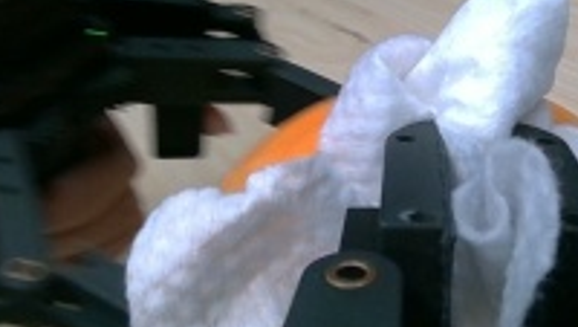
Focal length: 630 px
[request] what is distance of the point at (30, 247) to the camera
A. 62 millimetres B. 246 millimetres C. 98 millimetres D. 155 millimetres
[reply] D
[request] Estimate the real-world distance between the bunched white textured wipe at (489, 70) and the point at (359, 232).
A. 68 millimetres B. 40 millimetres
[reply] B
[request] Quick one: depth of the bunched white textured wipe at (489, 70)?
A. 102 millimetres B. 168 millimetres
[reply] A
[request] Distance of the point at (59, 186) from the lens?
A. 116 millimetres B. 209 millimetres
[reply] B
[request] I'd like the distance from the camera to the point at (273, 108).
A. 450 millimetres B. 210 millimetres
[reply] B
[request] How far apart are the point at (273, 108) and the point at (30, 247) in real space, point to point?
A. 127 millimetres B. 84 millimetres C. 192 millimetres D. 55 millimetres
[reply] B
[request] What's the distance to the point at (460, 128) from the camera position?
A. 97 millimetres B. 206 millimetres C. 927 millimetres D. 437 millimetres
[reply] A
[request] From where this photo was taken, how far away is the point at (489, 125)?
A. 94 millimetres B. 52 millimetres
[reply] A
